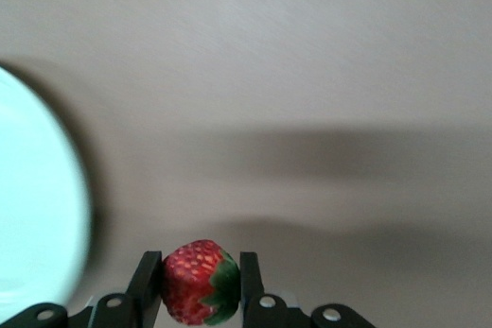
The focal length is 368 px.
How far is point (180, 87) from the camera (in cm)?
22.1
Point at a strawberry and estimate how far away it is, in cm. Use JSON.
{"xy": [196, 285], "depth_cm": 14.6}
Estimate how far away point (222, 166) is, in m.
0.223
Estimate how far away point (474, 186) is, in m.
0.197
